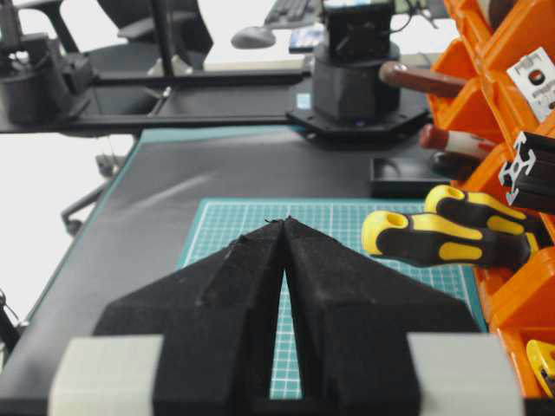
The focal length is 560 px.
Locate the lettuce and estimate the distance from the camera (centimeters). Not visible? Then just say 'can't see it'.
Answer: can't see it
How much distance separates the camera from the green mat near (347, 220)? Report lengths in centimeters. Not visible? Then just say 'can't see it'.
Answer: 57.6
